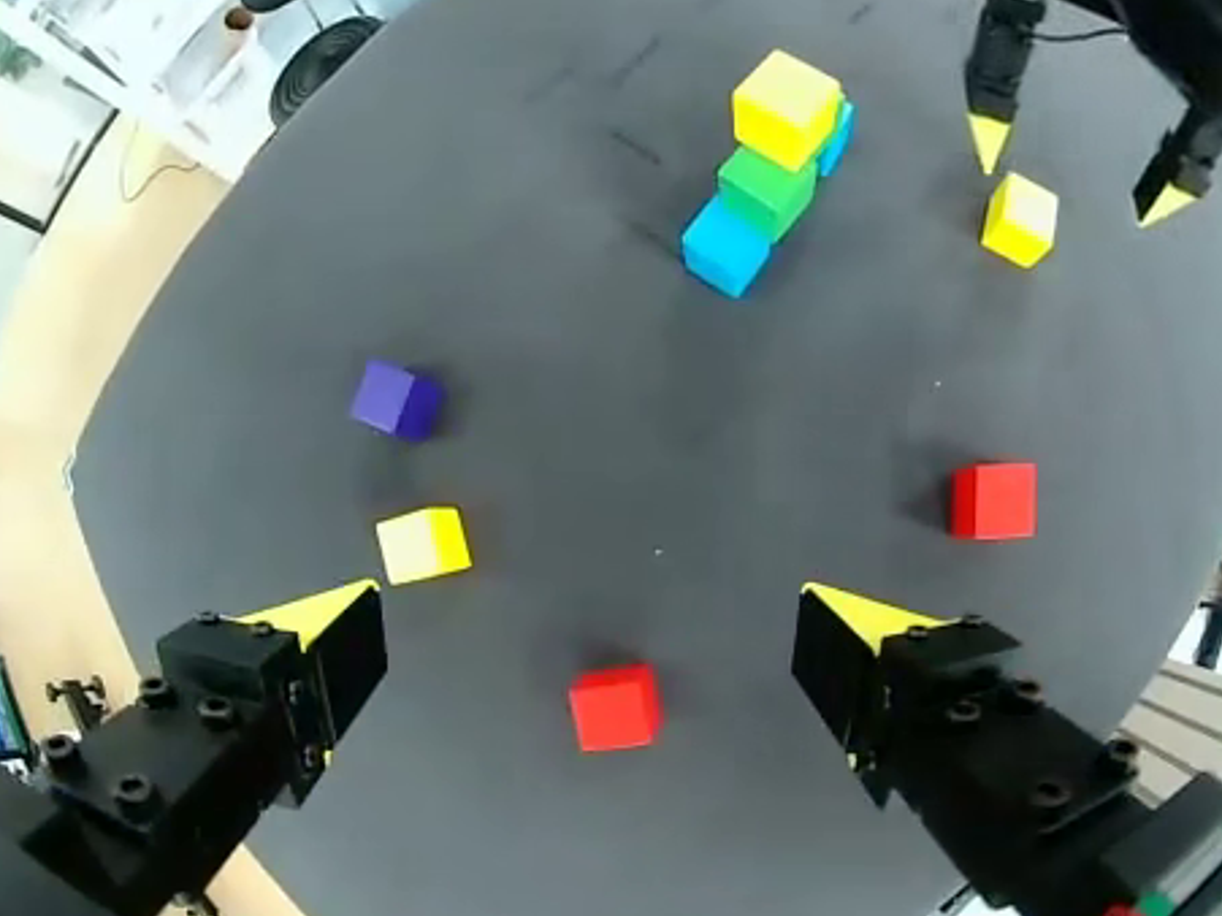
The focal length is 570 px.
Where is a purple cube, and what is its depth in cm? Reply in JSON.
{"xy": [394, 399], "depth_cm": 26.3}
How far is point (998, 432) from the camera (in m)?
0.21
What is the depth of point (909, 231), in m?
0.24
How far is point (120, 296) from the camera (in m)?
1.61
